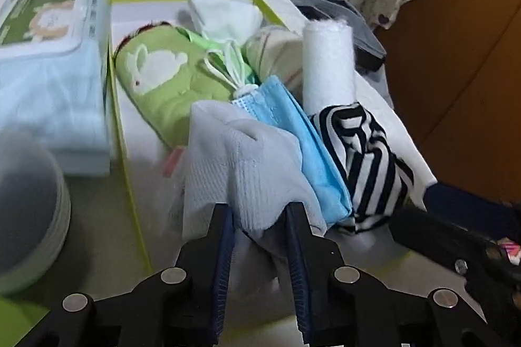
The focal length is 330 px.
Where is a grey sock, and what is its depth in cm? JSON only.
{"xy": [241, 161], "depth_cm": 11.9}
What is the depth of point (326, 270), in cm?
8.2
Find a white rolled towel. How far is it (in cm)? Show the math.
Location: (328, 66)
Edge pixels: (302, 67), (354, 67)
Size in the image = 354 - 302 = 52 px
Physical size ≈ 3.1 cm
Distance = focal length * physical size / size in the image = 330 * 3.1 / 52 = 19.7 cm
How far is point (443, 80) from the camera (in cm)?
85.4
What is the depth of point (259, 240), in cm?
11.3
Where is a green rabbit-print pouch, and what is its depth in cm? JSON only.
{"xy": [165, 74], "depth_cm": 19.6}
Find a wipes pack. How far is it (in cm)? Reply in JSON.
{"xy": [46, 66], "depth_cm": 13.9}
